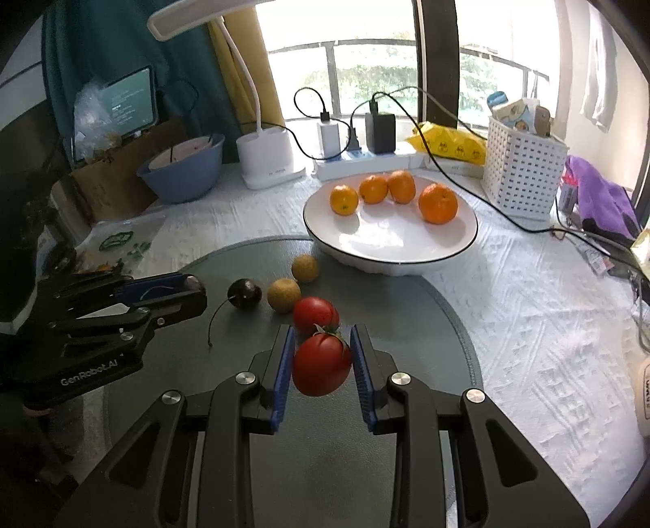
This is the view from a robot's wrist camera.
[INFO] which farther the spot at 283,220 or the spot at 358,440: the spot at 283,220
[INFO] which farther the spot at 237,263 or the spot at 496,390: the spot at 237,263
[INFO] which farther the spot at 524,159 or the spot at 301,314: the spot at 524,159
[INFO] depth reading for the spot at 276,109: 37.7 centimetres
